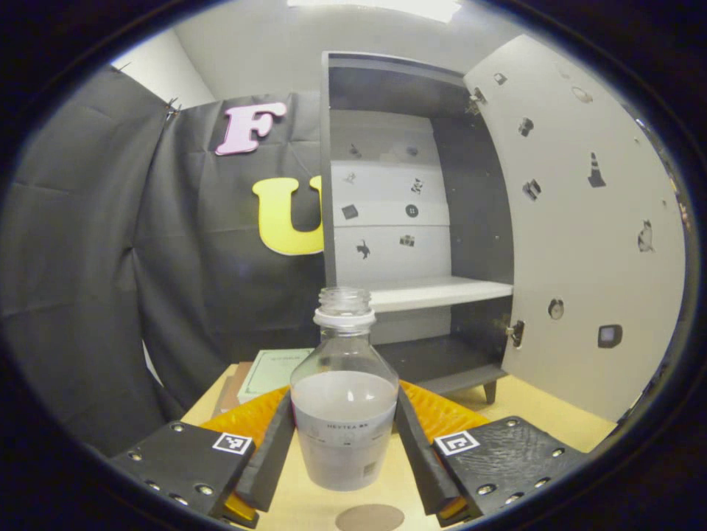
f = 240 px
**Figure out the depth difference between the greenish booklet at (272,369) and the closer white shelf at (438,293)**
107 mm

**the depth at the point at (197,269)?**
701 mm

**Which one is farther, camera-wise: the dark cabinet at (401,214) or the bottle at (343,391)?**
the dark cabinet

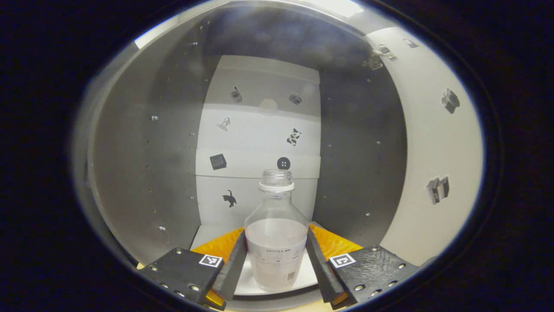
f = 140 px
**Figure out the depth difference between the cabinet at (172,129) and the closer bottle at (276,234)**
77 mm

**the depth at the point at (315,163)?**
421 mm

**Which one is farther, camera-wise: the point at (199,228) or the point at (167,98)?**
the point at (199,228)

